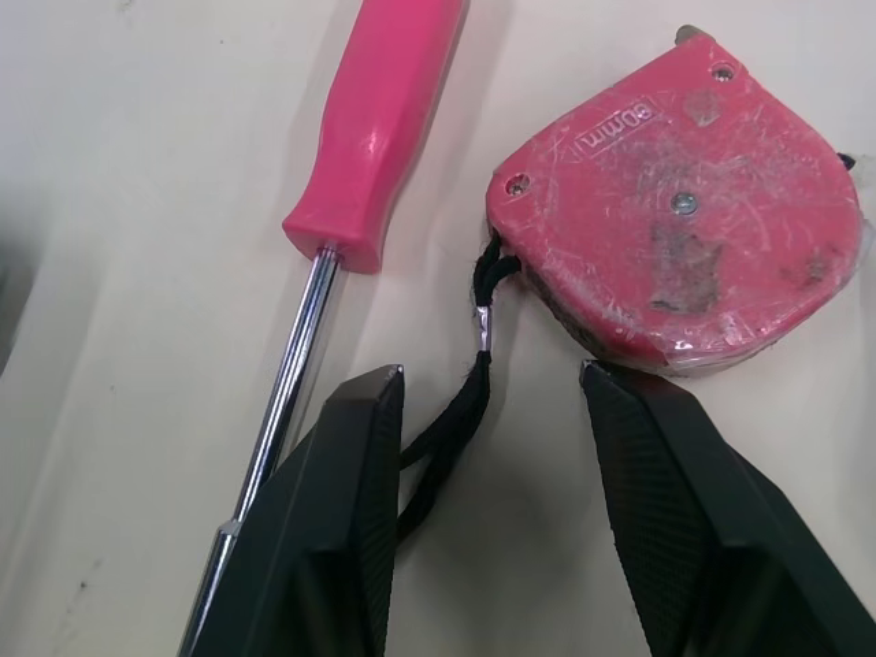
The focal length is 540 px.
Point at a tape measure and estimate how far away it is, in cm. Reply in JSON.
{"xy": [686, 262], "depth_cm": 9.0}
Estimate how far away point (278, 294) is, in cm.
12.2
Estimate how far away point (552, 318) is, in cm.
11.0
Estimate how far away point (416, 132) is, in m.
0.119
